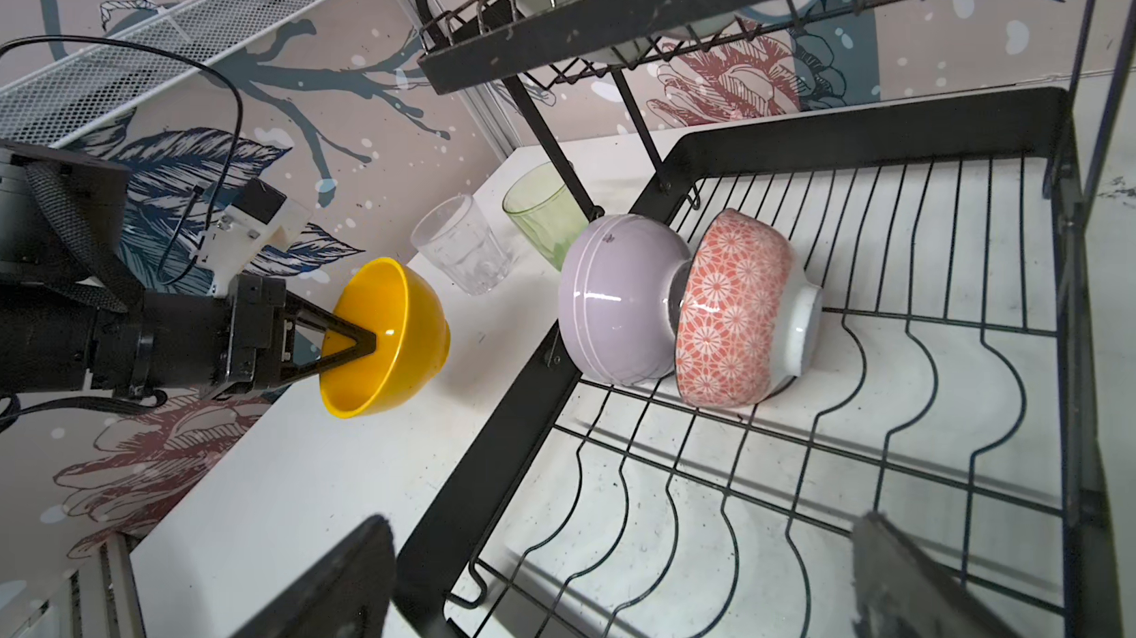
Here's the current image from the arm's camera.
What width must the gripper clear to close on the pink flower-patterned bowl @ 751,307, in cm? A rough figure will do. approximately 7 cm
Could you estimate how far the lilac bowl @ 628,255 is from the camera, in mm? approximately 282 mm
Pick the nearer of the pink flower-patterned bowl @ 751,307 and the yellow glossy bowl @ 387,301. the pink flower-patterned bowl
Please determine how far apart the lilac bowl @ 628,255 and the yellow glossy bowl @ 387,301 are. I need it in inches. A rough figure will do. approximately 9 in
